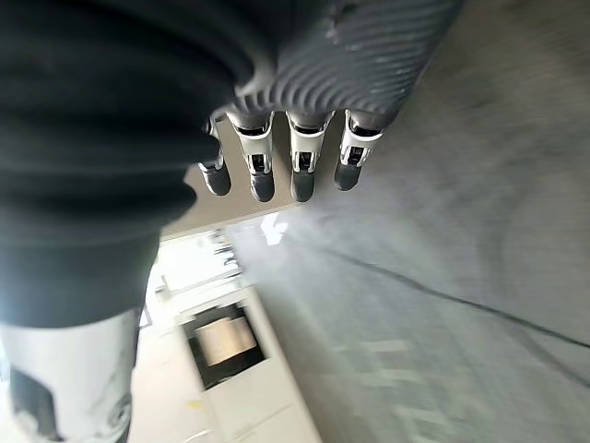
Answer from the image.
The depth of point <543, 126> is 59.2 centimetres.
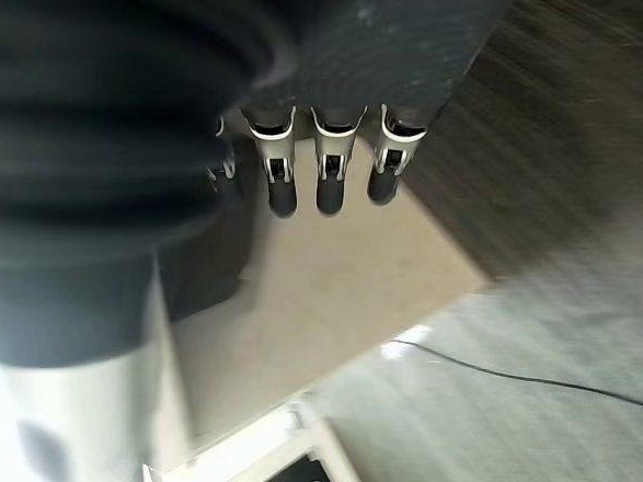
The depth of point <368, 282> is 71.5 centimetres.
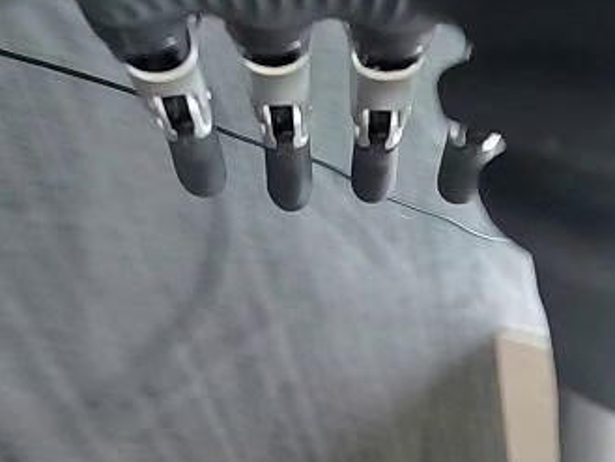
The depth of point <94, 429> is 78.2 centimetres.
